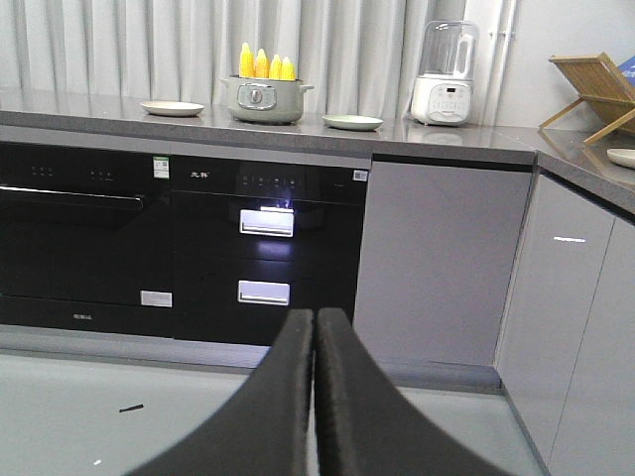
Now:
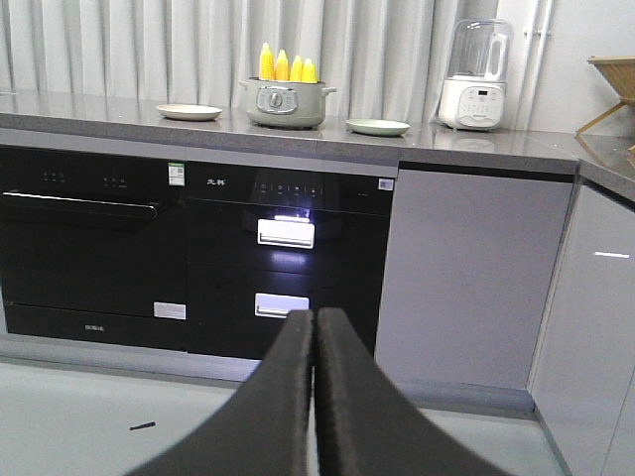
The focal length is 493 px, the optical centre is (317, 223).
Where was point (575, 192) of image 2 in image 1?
[534, 181]
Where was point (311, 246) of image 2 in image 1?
[290, 235]
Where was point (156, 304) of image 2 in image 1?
[142, 293]
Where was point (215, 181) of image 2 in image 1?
[199, 174]
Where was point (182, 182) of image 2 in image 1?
[166, 175]
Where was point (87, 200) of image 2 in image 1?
[75, 193]
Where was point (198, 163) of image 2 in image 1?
[182, 156]
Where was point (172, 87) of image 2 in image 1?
[154, 85]
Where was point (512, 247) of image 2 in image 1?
[477, 233]
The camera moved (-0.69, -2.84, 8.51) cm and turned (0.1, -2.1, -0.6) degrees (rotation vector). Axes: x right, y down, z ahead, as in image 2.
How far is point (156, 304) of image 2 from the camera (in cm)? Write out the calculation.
Match in image 1: (142, 293)
Lens distortion: small
With the camera's turn undone = (142, 293) rotated by (-0.1, 2.1, 0.6) degrees = (161, 291)
Shift in y = 291 − 304 = -13 px
Pixels from centre = 291 − 223 = 68 px
Depth = (focal length × move down − pixels from centre × move ahead) / shift = (493 × (-2.84) − 68 × 8.51) / (-13) = (-1400.12 − 578.68) / (-13) = -1978.8 / (-13) = 152.2 cm
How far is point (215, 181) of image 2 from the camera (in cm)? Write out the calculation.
Match in image 1: (199, 174)
Lens distortion: small
With the camera's turn undone = (199, 174) rotated by (-0.1, 2.1, 0.6) degrees = (218, 174)
Shift in y = 174 − 181 = -7 px, too small to triangulate
Depth by eye ≈ 140.5 cm
